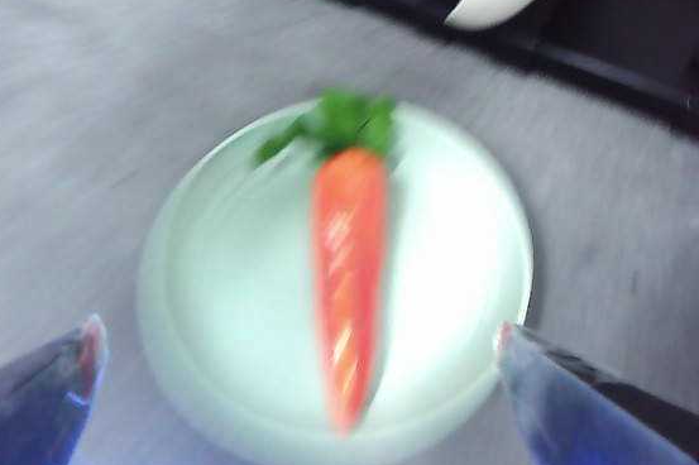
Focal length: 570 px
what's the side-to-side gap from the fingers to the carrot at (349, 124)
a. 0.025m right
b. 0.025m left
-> a.
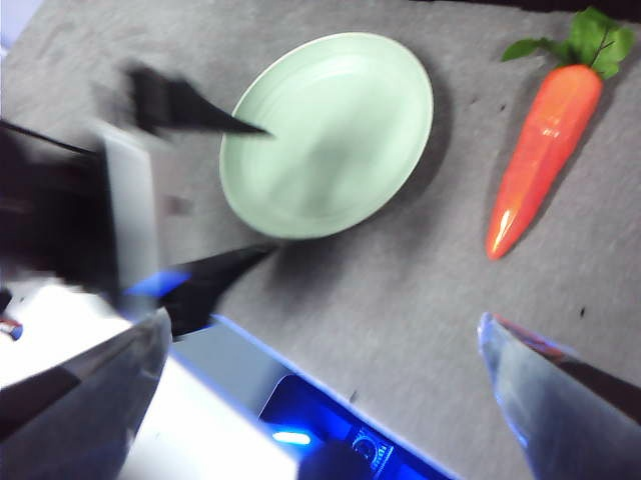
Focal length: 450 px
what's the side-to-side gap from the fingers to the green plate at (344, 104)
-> 0.015m right
